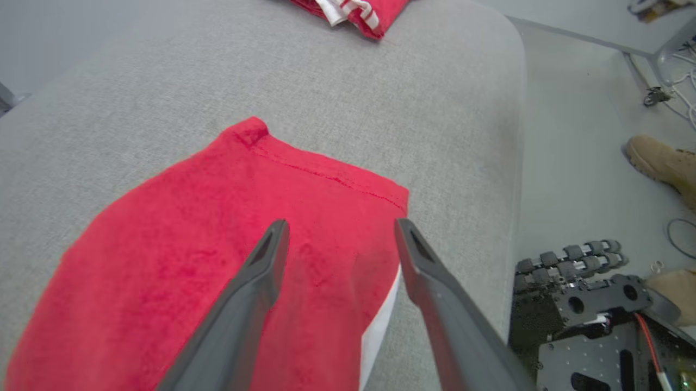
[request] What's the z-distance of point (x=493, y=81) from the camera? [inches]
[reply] The camera is 11.2 in from point (x=493, y=81).
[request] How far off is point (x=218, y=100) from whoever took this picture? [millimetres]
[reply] Roughly 225 mm from the viewpoint.
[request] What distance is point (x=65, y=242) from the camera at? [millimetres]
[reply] Roughly 156 mm.
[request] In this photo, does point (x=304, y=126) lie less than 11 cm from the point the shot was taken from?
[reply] No
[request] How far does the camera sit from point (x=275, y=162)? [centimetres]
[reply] Roughly 19.0 cm.
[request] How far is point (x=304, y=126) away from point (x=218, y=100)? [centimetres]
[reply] roughly 7.8 cm
